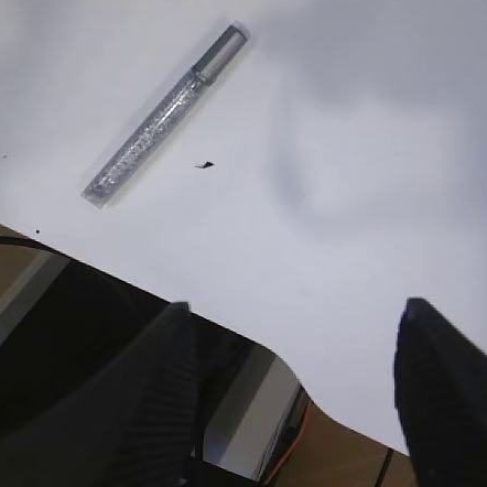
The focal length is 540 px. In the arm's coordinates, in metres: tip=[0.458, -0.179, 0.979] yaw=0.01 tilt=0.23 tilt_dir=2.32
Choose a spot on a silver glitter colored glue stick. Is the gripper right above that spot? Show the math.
Silver glitter colored glue stick: at (168, 115)
Spot straight below the gripper: (338, 161)
Gap right in the picture ≈ -0.094 m
Gap up in the picture ≈ 0.025 m
Picture right, in the arm's axes = (cos(yaw), sin(yaw)) = (cos(0.01), sin(0.01)) = (1.000, 0.010)
Picture up, in the arm's axes = (-sin(yaw), cos(yaw)) = (-0.010, 1.000)
Move = gap right · picture right + gap up · picture up = -0.094 · (1.000, 0.010) + 0.025 · (-0.010, 1.000) = (-0.094, 0.024) m
New position = tip + move = (0.458, -0.179) + (-0.094, 0.024) = (0.364, -0.155) m
Distance to move = √((-0.094)² + 0.024²) = 0.097 m
Lined up (within 0.02 m)? 0.097 ≥ 0.02, so no
